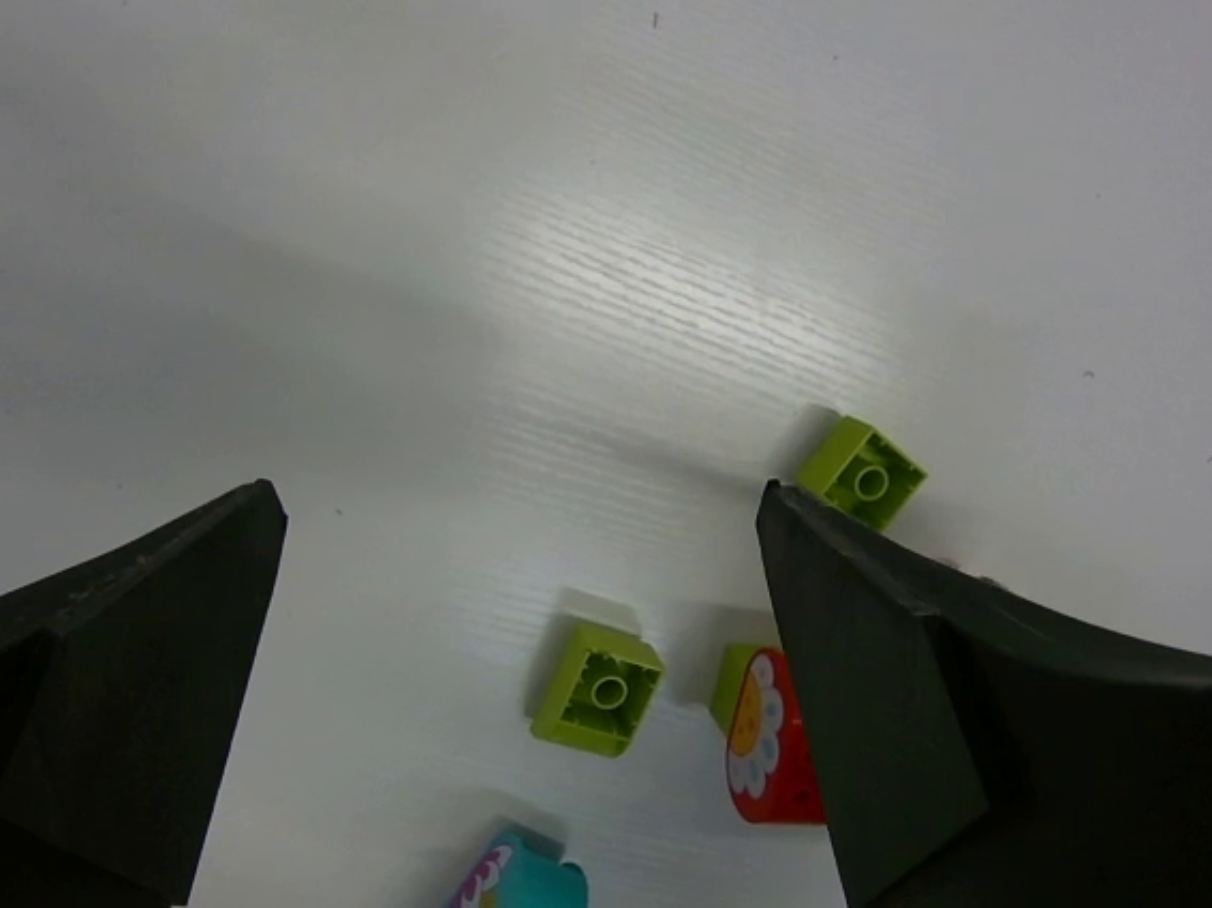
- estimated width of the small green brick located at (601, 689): 4 centimeters
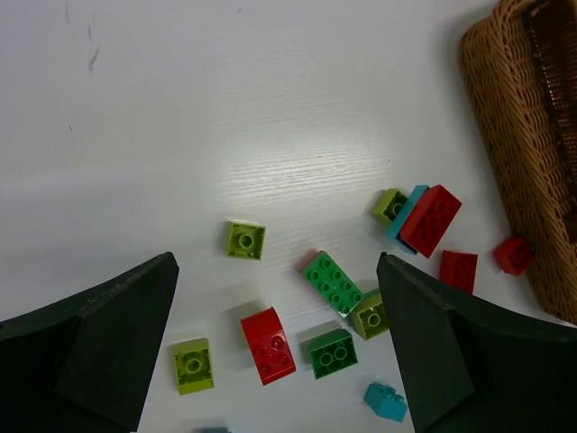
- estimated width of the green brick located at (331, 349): 5 centimeters
